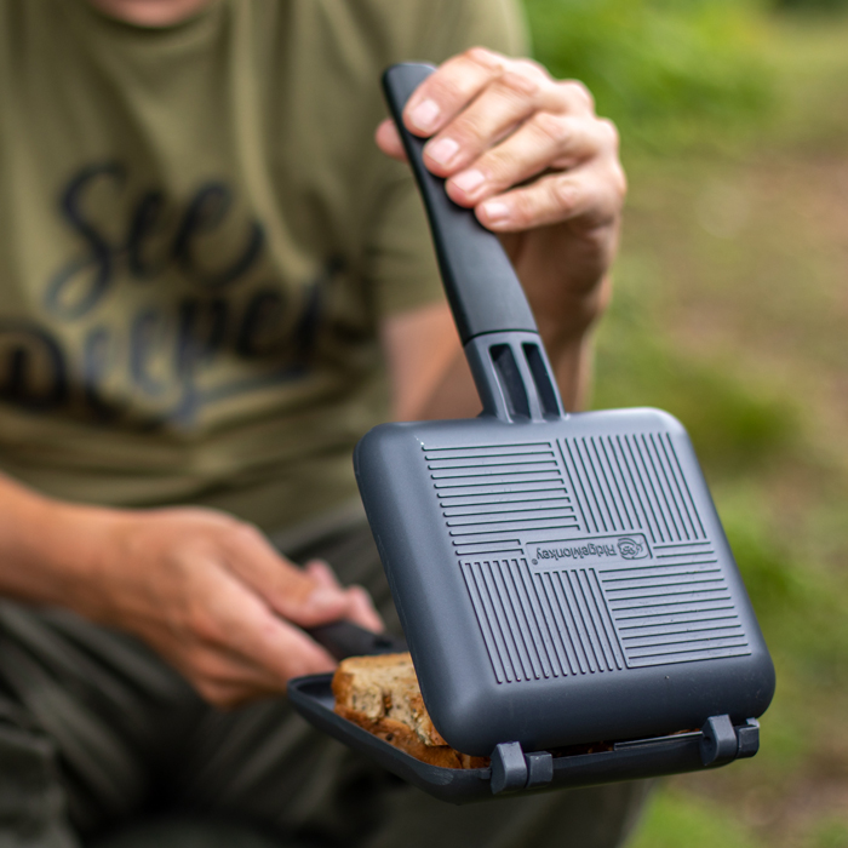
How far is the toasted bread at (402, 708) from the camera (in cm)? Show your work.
Edge pixels: (333, 673), (489, 759)
Real span: about 6.9 cm
Span in pixels = sqrt((489 - 333)^2 + (759 - 673)^2) = 178 px
Focal length: about 2760 px
Distance = focal length * real span / span in pixels = 2760 * 6.9 / 178 = 107.0 cm
